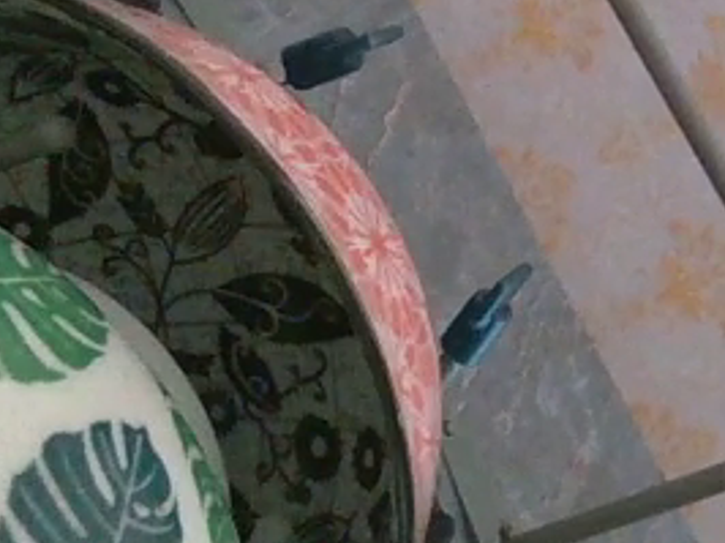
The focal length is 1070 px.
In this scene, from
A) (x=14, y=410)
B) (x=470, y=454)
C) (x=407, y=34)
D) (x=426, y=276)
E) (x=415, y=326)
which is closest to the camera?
(x=14, y=410)

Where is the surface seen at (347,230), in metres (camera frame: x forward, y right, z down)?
(0.122, -0.001, -0.005)

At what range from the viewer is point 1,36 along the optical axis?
15.1cm

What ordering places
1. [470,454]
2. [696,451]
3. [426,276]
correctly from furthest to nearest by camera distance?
[696,451]
[426,276]
[470,454]

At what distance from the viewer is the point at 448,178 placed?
0.419 meters

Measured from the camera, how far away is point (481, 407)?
0.372 metres

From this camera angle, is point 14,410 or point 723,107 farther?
point 723,107

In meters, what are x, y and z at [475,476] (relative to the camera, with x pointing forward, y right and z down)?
(0.225, 0.024, 0.043)

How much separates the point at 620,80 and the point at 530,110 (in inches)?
1.91

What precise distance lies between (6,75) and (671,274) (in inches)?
14.84

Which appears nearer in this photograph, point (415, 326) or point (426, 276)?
point (415, 326)

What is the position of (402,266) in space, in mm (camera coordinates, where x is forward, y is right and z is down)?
(135, 5, -1)

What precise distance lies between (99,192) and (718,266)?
0.355m

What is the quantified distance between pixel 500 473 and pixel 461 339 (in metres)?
0.173

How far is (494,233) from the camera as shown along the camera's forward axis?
426 mm

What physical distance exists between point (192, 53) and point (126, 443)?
0.196 ft

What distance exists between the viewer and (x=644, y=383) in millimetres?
506

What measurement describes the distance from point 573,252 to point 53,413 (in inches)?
17.78

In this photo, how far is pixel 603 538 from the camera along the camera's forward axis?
0.390 m

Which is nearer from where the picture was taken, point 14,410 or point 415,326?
point 14,410

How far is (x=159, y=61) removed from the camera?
0.122 meters

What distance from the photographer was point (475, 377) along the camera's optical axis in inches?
14.82

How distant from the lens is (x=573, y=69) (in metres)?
0.488
